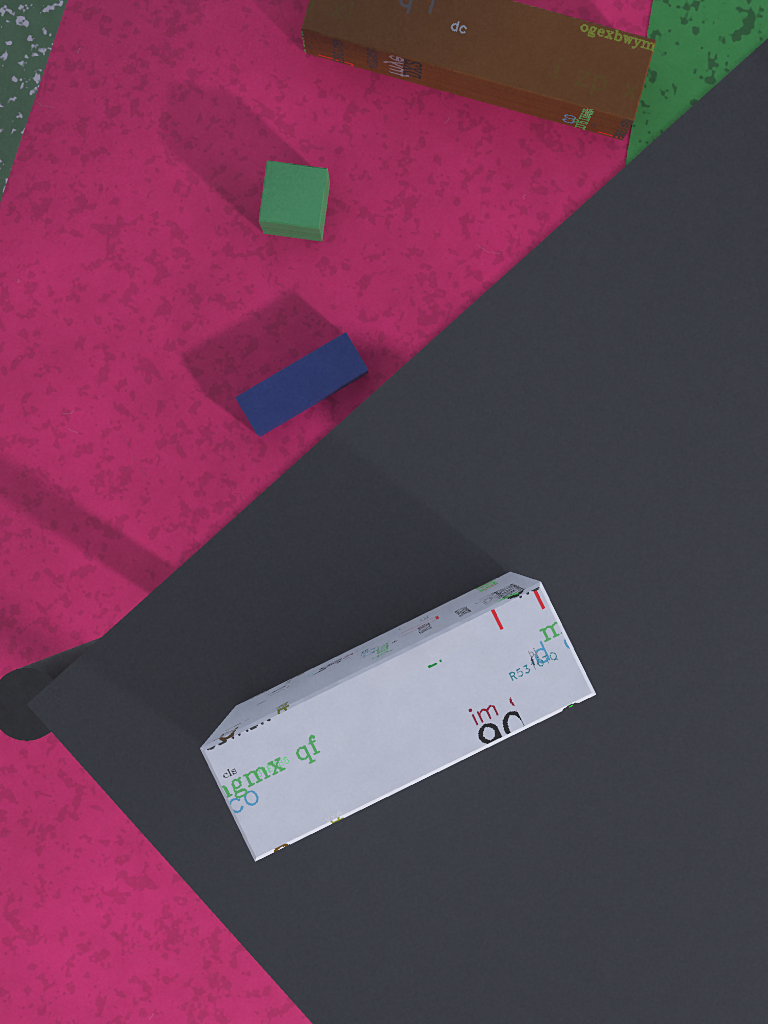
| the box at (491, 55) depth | 0.743 m |
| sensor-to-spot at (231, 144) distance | 0.782 m |
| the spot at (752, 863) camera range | 0.372 m |
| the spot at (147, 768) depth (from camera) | 0.372 m |
